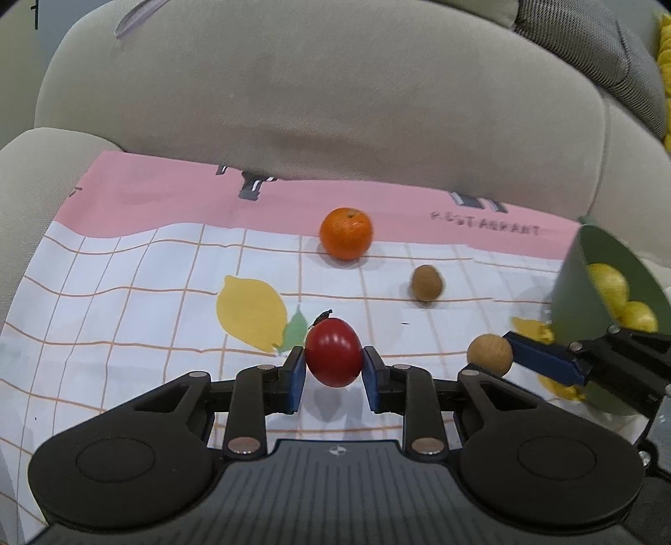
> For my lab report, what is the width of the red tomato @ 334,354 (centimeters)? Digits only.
3.2
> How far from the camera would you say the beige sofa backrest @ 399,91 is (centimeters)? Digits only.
32.3
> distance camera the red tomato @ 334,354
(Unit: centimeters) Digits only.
13.8
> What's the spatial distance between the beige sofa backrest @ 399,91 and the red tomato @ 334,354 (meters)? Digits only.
0.328
